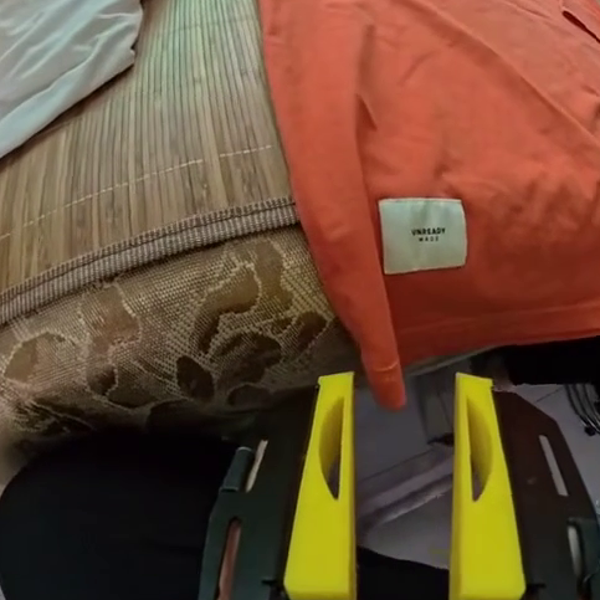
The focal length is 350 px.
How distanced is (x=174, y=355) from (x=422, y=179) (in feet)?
0.537

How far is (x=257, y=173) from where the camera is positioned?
185 mm

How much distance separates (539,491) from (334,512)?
0.050 metres

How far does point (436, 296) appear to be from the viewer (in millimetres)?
195

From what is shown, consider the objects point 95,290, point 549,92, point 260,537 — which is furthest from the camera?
point 549,92

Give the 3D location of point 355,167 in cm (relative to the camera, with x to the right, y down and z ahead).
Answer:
(2.6, -7.1, 18.2)

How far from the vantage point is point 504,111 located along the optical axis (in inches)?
8.77

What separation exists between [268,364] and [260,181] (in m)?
0.099

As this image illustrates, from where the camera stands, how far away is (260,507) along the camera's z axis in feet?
0.237

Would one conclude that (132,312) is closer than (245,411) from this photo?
Yes

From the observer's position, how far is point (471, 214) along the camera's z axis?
0.620 feet

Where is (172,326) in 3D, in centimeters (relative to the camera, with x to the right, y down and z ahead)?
(-6.5, 1.1, 17.6)

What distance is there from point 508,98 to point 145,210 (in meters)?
0.265

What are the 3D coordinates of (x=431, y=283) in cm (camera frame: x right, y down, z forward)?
(7.4, -1.1, 19.1)

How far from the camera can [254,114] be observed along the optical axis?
19.9 centimetres

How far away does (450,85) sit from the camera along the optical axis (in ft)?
0.739

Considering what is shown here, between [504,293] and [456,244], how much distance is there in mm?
53

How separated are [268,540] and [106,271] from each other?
14.9 centimetres

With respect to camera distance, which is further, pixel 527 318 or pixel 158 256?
pixel 527 318

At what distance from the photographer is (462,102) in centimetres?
22.0

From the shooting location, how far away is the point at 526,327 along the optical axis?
21.2cm

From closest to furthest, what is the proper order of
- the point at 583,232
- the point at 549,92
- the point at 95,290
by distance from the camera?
the point at 95,290 → the point at 583,232 → the point at 549,92
